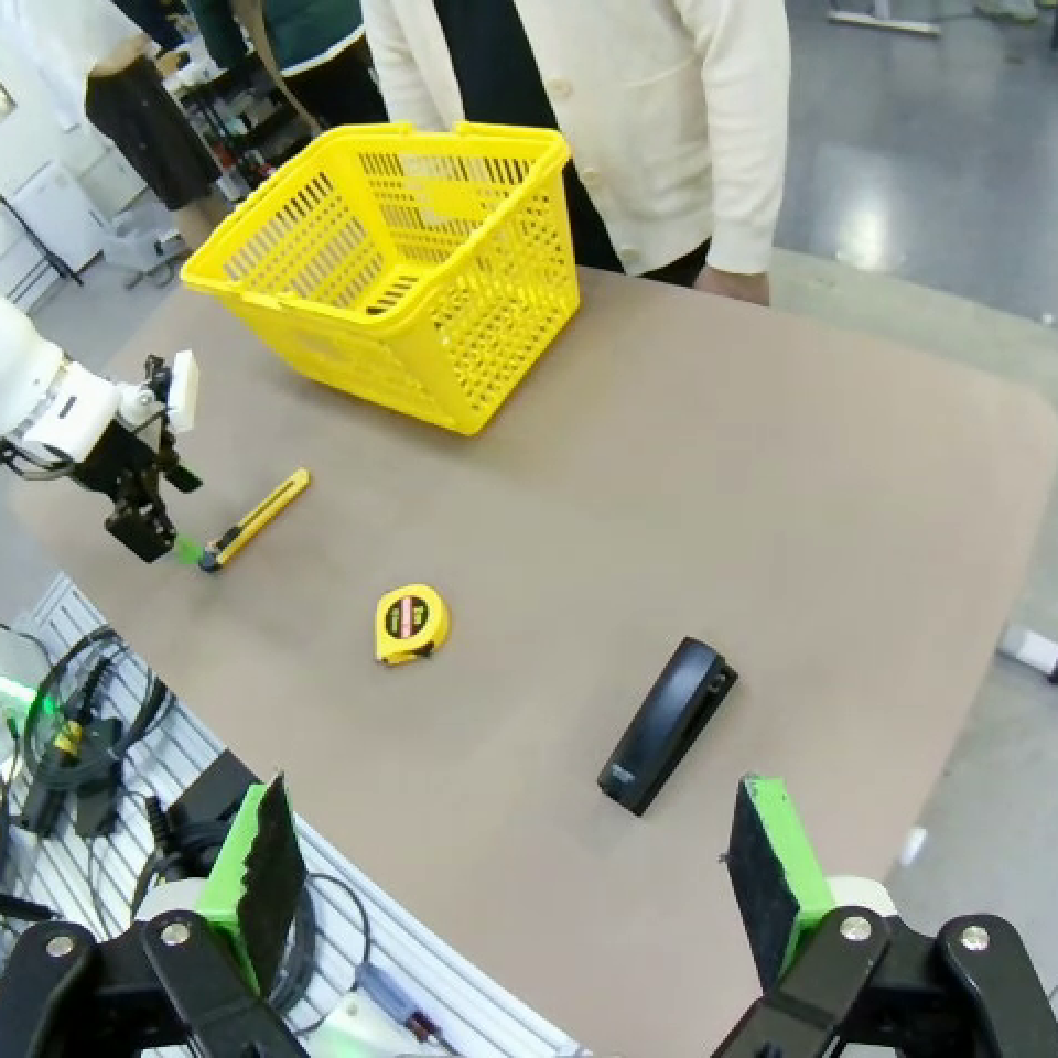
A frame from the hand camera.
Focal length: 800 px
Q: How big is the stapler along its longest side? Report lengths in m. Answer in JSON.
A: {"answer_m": 0.114}
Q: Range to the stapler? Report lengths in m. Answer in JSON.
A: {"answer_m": 0.488}
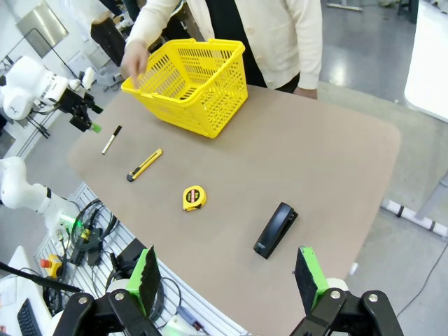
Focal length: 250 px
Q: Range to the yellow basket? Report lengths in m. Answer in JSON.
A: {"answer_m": 0.910}
